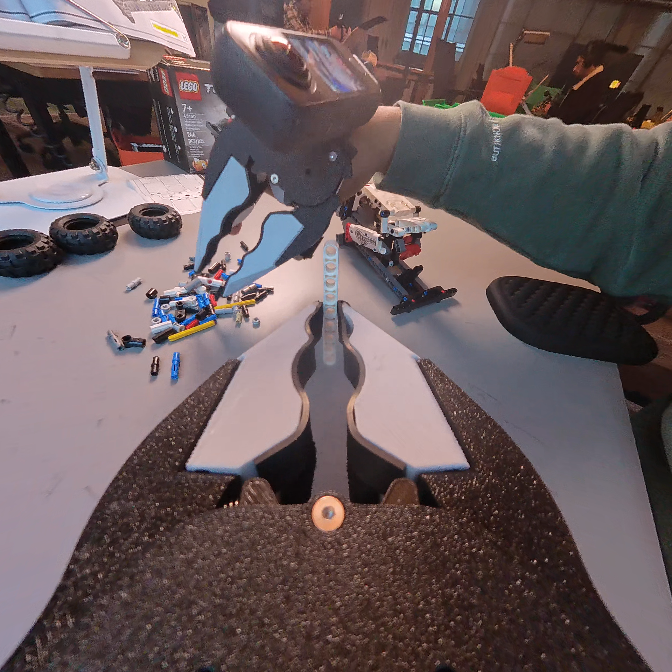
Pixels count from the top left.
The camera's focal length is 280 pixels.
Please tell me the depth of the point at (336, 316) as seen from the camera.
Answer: about 0.144 m
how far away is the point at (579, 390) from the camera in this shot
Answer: about 0.276 m
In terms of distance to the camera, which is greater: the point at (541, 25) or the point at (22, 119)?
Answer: the point at (541, 25)
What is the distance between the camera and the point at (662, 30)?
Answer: about 3.933 m
